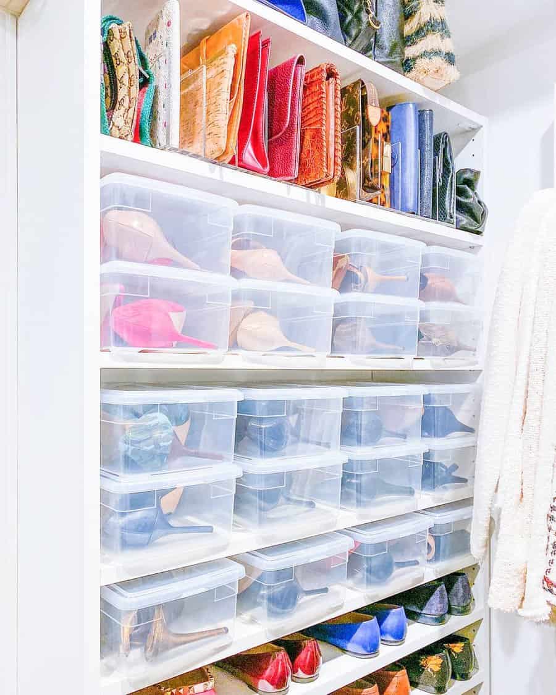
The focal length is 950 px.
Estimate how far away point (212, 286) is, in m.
1.377
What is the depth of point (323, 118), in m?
1.480
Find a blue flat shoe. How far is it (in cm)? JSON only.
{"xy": [349, 634], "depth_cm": 162.6}
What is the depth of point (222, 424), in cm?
140.9
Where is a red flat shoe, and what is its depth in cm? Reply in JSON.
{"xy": [302, 656], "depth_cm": 153.6}
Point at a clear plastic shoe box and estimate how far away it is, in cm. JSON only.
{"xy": [165, 429], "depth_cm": 133.5}
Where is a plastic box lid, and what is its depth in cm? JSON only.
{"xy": [172, 585], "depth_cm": 134.8}
